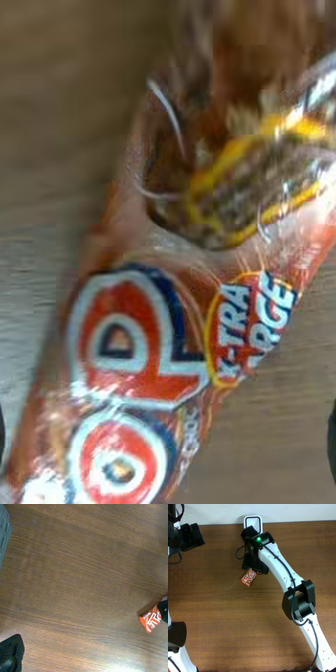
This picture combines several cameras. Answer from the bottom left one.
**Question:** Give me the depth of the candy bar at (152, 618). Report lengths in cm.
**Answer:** 39.0 centimeters.

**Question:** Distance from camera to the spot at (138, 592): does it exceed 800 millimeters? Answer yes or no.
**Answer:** No.

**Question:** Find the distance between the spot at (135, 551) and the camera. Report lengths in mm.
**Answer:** 406 millimeters.

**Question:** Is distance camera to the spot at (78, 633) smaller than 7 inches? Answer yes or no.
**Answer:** No.

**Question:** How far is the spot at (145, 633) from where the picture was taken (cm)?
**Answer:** 40.7 centimeters.

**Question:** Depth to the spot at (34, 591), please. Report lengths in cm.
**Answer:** 39.2 centimeters.

